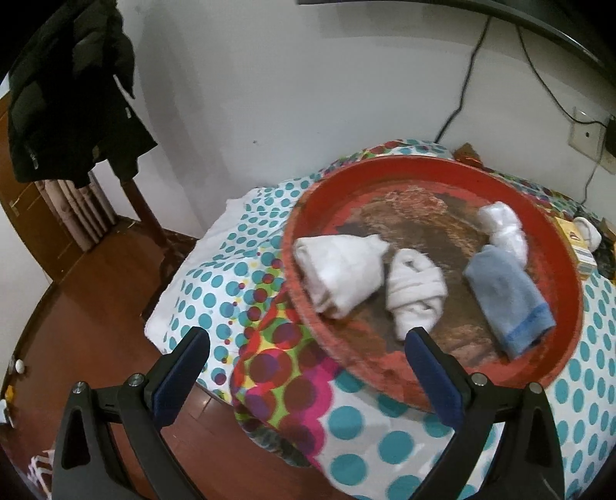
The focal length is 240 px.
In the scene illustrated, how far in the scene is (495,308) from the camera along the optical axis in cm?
13.9

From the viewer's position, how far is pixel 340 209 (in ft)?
0.94

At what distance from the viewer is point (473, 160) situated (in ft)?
1.08

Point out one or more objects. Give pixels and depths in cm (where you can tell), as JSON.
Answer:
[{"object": "round red tray", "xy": [569, 291]}, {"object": "blue sock", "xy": [508, 297], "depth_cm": 13.0}]

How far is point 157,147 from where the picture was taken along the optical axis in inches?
30.09

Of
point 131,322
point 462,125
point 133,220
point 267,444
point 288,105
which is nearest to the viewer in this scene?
point 267,444

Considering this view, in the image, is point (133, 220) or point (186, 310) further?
point (133, 220)

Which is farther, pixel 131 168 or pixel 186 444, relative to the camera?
pixel 186 444

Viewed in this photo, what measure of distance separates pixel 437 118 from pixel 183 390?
502mm

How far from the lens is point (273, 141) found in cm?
54.4

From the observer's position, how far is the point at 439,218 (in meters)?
0.25

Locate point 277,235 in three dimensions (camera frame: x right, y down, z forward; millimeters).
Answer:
(-50, -44, 401)

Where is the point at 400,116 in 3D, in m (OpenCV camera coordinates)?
(0.179, -0.278, 0.368)

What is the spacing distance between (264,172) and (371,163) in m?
0.42

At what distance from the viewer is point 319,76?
37.2 centimetres

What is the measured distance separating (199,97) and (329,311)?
2.290ft

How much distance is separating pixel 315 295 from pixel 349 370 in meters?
0.07

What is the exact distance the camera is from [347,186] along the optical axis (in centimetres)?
29.5
